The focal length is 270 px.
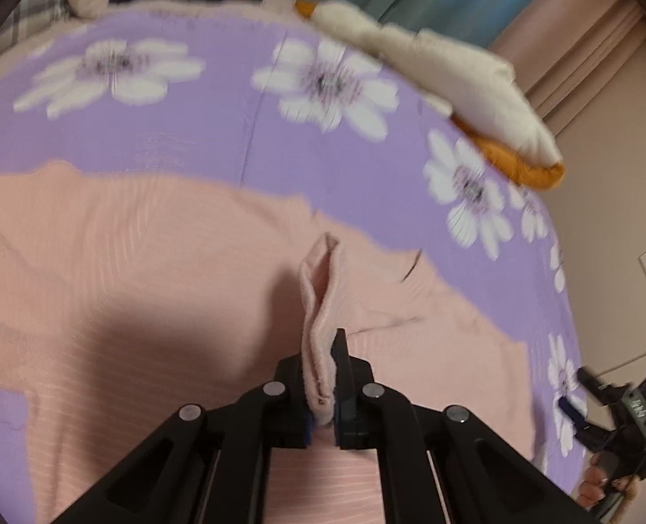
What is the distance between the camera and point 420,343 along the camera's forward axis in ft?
0.62

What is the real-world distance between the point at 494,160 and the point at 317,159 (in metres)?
0.48

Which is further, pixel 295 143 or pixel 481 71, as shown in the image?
pixel 481 71

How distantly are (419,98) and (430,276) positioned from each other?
0.37 meters

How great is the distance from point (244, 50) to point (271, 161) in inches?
10.58

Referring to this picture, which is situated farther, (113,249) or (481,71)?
(481,71)

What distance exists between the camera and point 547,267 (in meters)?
0.54

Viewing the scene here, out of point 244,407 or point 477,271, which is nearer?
point 244,407

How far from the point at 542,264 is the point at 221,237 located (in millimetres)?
712

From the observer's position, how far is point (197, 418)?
2.45 inches

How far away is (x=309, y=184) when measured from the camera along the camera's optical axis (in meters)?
0.24

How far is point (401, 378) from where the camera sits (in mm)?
165

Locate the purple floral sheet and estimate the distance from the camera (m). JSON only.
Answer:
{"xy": [220, 147], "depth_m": 0.207}

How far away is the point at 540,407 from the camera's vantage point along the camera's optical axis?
0.26 metres

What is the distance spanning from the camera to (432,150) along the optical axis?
1.281 feet

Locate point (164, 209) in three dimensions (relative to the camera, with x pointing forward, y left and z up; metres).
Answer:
(0.147, 0.098, 0.033)

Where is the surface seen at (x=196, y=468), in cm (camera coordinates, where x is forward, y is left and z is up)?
(5.0, 3.3, -5.3)

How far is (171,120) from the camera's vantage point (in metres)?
0.19
